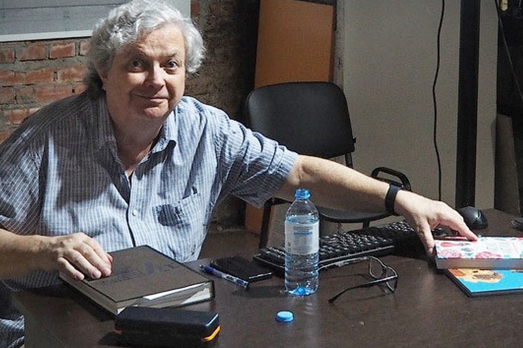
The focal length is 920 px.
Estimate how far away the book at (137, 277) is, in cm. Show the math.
Endpoints: (61, 275), (213, 295)
Actual span ≈ 29.6 cm
Span in the image = sqrt((213 - 61)^2 + (295 - 275)^2) = 153 px
Distance from the camera = focal length * actual span / span in the image = 920 * 29.6 / 153 = 178.0 cm
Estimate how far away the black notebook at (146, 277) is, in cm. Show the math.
Endpoints: (60, 275), (213, 297)
Actual span ≈ 29.7 cm
Span in the image = sqrt((213 - 60)^2 + (297 - 275)^2) = 155 px
Distance from the camera = focal length * actual span / span in the image = 920 * 29.7 / 155 = 176.3 cm
